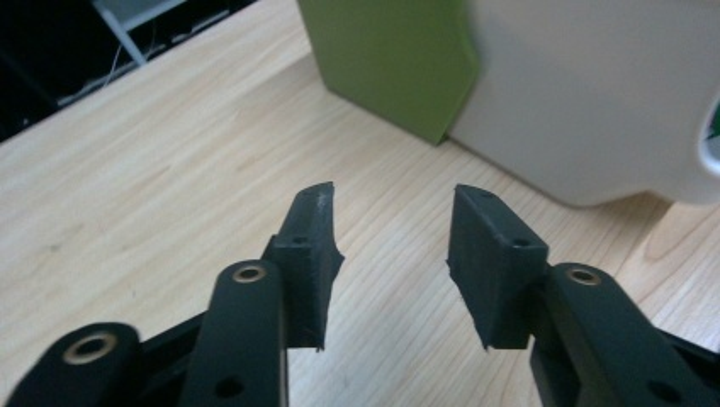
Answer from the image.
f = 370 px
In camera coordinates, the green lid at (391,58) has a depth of 212 mm.
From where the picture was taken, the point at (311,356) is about 173 mm away.
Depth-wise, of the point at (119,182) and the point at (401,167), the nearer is the point at (401,167).
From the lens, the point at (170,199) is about 261 mm away.
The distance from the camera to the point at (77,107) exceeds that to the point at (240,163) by 111 mm.
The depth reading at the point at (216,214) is 242 mm.
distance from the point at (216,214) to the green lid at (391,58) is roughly 148 mm
